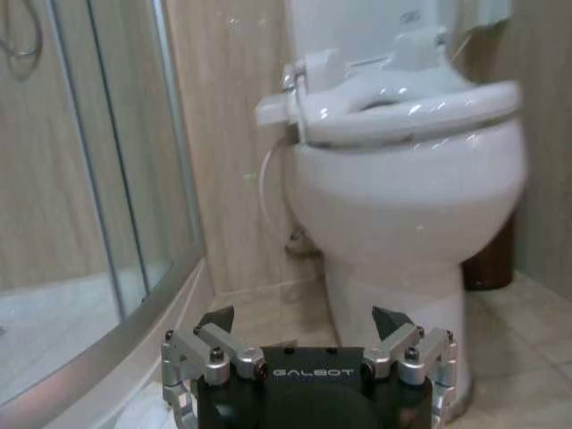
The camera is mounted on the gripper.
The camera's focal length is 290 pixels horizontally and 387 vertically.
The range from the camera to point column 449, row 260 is 46.5 cm.
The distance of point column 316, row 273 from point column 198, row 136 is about 57.4 cm.
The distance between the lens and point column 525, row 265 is 89.6 cm.
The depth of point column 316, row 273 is 111.1 cm.
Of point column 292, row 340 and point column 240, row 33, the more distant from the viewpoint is point column 240, row 33.
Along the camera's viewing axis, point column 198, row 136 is 103.4 cm out.
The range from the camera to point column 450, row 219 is 39.9 cm.
